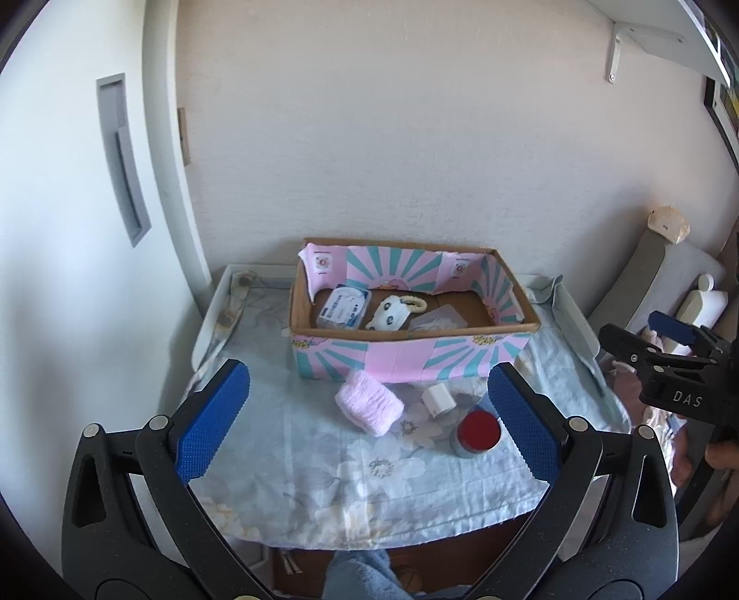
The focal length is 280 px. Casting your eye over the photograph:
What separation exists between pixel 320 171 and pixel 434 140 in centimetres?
15.9

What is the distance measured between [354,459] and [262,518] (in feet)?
0.449

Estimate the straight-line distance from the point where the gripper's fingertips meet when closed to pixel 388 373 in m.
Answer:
0.247

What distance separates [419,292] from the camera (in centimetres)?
49.5

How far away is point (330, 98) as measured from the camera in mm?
279

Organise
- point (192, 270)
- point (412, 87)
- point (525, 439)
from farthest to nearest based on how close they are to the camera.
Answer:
point (192, 270)
point (412, 87)
point (525, 439)

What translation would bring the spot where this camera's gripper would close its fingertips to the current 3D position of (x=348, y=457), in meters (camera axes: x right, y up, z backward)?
(-0.023, -0.153, -0.179)

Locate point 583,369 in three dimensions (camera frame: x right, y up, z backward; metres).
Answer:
(0.407, -0.125, -0.413)

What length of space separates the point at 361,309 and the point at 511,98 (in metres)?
0.394

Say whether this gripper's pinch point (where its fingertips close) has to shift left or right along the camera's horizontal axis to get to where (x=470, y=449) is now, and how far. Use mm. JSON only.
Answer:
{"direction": "right", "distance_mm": 125}

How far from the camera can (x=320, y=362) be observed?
352 mm

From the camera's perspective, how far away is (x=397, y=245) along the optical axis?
1.426 feet

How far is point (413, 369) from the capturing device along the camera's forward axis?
370 mm

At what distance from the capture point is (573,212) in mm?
410

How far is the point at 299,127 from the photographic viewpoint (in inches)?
11.76

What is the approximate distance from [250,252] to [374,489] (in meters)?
0.379

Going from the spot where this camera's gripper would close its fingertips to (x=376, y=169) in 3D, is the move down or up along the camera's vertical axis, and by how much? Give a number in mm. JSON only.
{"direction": "up", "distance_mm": 217}

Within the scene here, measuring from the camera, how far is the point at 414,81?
273 millimetres

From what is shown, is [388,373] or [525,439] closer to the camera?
[525,439]

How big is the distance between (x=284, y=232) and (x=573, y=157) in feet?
1.620

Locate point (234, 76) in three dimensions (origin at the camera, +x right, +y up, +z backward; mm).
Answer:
(-161, 273, -233)

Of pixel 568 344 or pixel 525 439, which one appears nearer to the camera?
pixel 525 439

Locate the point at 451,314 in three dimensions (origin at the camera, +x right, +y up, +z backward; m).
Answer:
(0.137, -0.019, -0.455)

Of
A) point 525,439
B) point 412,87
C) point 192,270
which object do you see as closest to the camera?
point 525,439

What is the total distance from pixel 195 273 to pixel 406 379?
1.211 ft

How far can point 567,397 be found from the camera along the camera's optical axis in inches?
14.75
